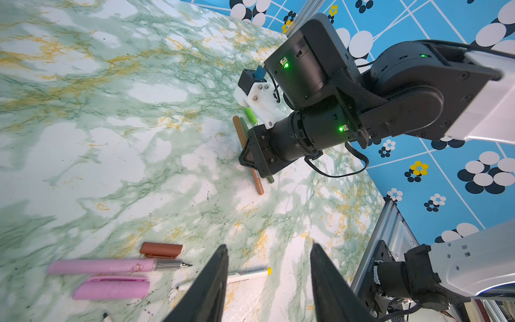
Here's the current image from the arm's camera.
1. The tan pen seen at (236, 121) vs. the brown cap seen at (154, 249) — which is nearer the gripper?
brown cap
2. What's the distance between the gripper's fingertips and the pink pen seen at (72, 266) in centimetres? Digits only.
19.9
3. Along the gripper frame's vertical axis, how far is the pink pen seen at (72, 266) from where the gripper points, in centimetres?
7.6 down
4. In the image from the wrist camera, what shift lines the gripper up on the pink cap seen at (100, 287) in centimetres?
15.4 left, then 9.4 down
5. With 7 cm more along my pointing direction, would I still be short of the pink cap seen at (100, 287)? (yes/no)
no
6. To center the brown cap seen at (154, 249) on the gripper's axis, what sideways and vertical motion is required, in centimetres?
12.6 left, then 9.6 down
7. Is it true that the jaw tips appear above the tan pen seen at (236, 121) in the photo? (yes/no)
no
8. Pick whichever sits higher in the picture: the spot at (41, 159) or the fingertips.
the spot at (41, 159)
